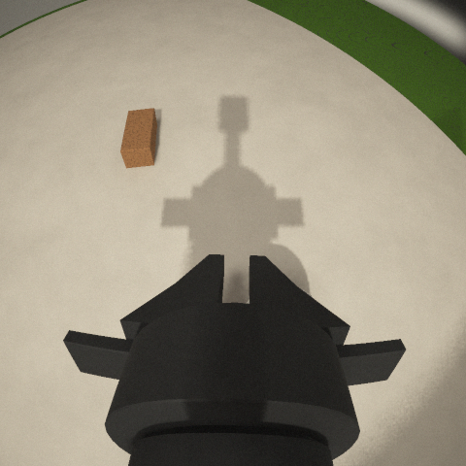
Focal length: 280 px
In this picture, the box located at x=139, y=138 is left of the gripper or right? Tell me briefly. Left, no doubt.
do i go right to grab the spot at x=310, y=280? Yes.
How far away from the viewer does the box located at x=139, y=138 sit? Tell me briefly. 24.1 cm or so.
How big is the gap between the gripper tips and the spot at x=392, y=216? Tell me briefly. About 20.0 cm from the spot at x=392, y=216.
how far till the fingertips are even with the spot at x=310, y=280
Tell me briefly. About 6.3 cm, forward only.
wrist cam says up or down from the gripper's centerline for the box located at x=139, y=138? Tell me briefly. That's a move up.
